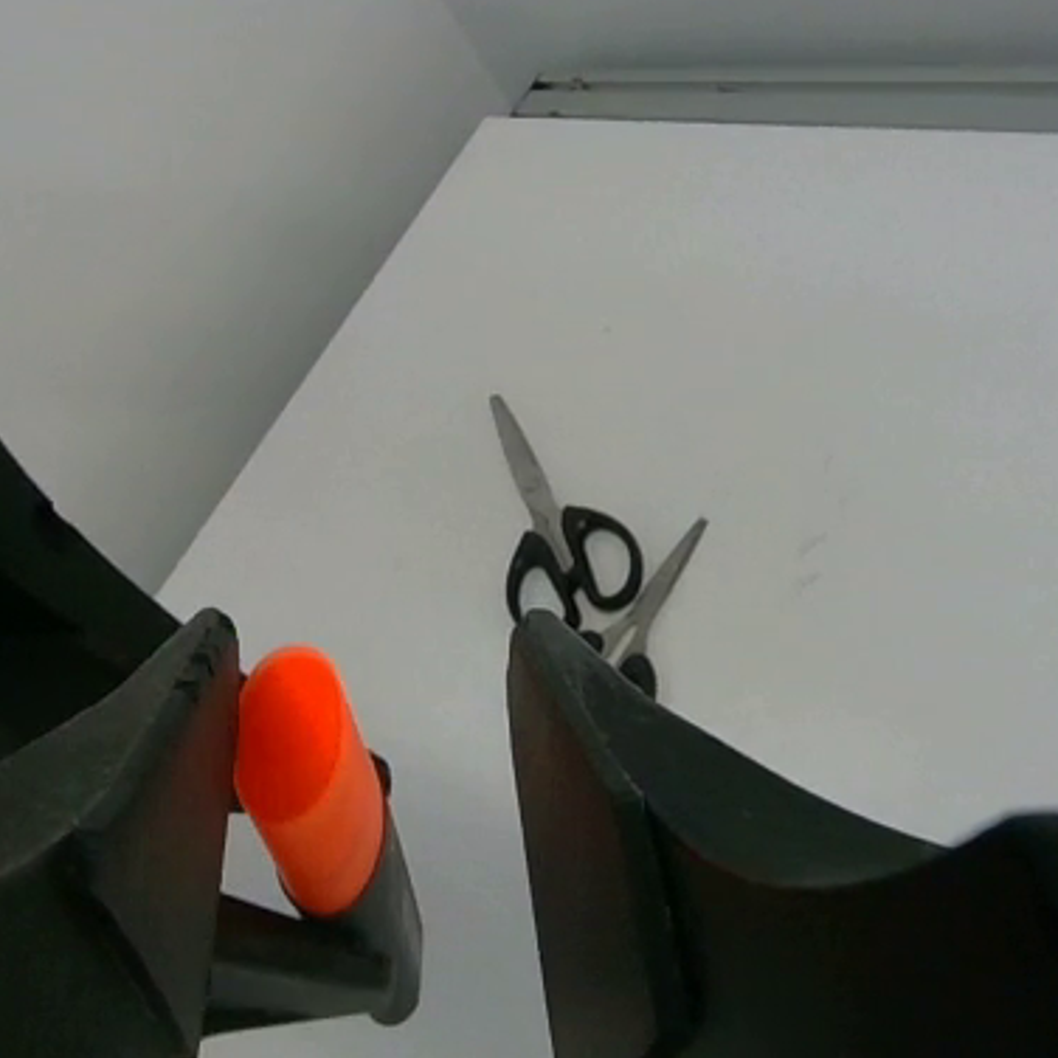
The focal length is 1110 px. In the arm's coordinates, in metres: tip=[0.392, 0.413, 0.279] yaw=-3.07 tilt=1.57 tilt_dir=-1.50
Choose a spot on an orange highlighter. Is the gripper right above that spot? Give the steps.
Orange highlighter: pixel (308, 772)
Where the gripper would land: (373, 637)
Error right in the picture ≈ -0.011 m
Error up in the picture ≈ -0.016 m
Picture right, in the arm's axes = (cos(yaw), sin(yaw)) = (cos(-3.07), sin(-3.07)) = (-0.997, -0.072)
Picture up, in the arm's axes = (-sin(yaw), cos(yaw)) = (0.072, -0.997)
Move = error right × picture right + error up × picture up = -0.011 × (-0.997, -0.072) + (-0.016) × (0.072, -0.997) = (0.010, 0.017) m
Goal = tip + move = (0.392, 0.413) + (0.010, 0.017) = (0.402, 0.430) m
Distance to move = √(0.010² + 0.017²) = 0.01972 m
Lined up (within 0.02 m)? 0.01972 < 0.02, so yes
